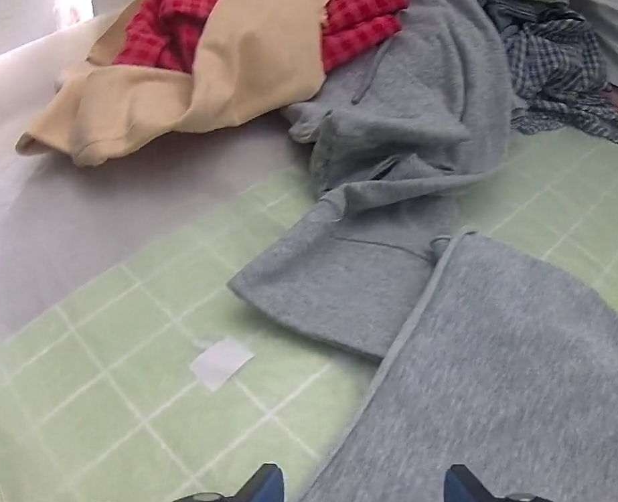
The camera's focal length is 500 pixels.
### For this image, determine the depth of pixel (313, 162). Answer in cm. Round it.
33

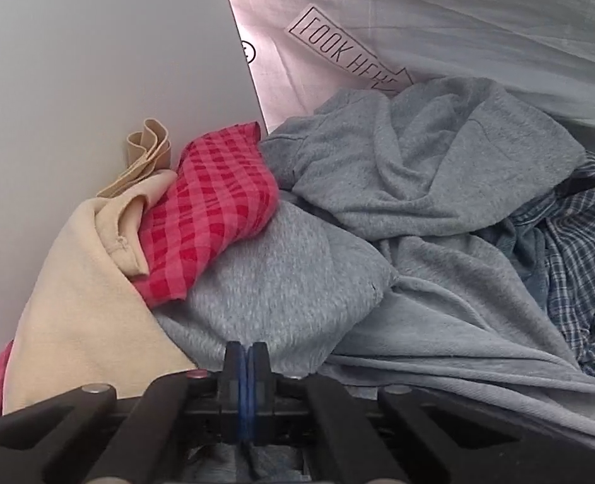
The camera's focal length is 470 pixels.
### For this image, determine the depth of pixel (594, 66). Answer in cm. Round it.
34

